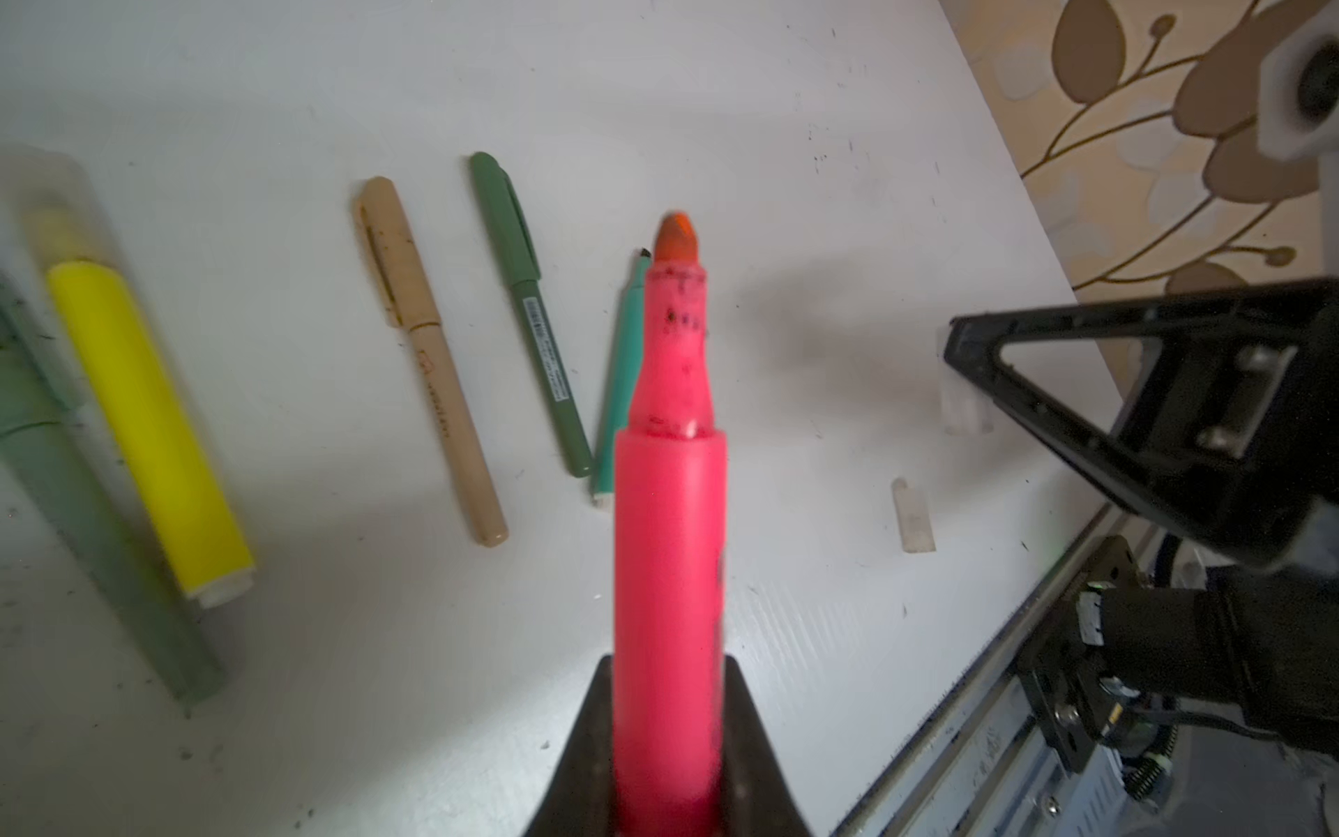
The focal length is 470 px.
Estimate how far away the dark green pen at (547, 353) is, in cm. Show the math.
True size: about 13.5 cm
Edge pixels: (482, 153), (587, 474)
Apparent size = sqrt((587 - 482)^2 + (474 - 153)^2) = 338 px
Distance = focal length * true size / apparent size = 470 * 13.5 / 338 = 18.8 cm
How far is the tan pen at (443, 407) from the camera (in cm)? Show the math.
True size: about 13.5 cm
Edge pixels: (368, 181), (490, 545)
Apparent size = sqrt((490 - 368)^2 + (545 - 181)^2) = 384 px
Distance = focal length * true size / apparent size = 470 * 13.5 / 384 = 16.5 cm
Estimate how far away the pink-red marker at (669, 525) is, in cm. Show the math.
True size: about 1.5 cm
Edge pixels: (615, 524), (724, 526)
Apparent size = sqrt((724 - 615)^2 + (526 - 524)^2) = 109 px
Distance = focal length * true size / apparent size = 470 * 1.5 / 109 = 6.5 cm
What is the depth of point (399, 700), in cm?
14.9
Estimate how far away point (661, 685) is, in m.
0.06
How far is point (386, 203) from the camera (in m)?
0.17
